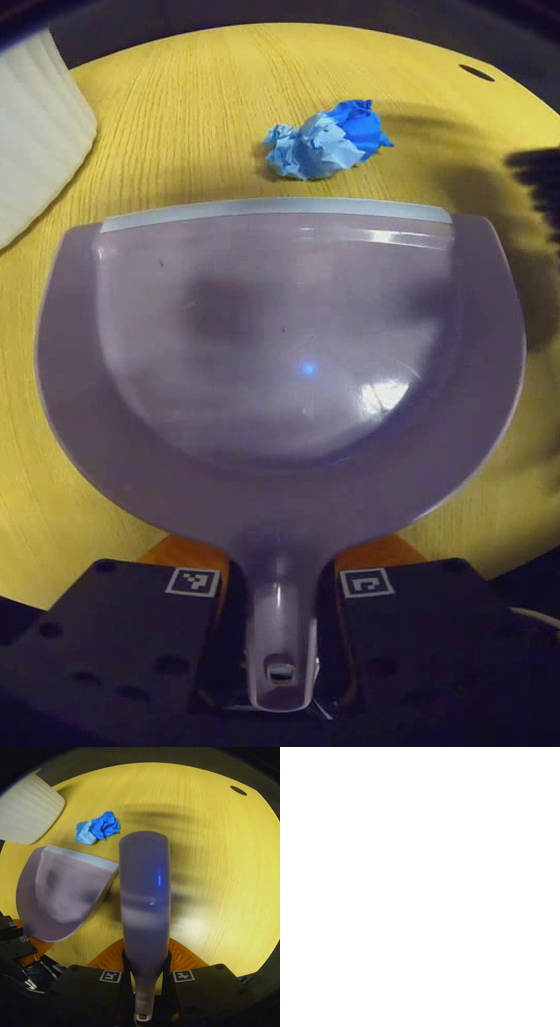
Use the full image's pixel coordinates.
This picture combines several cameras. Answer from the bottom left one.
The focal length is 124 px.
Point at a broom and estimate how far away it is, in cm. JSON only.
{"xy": [144, 895], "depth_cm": 7.8}
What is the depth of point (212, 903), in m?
0.160
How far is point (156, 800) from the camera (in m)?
0.173
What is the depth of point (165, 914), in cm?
8.4
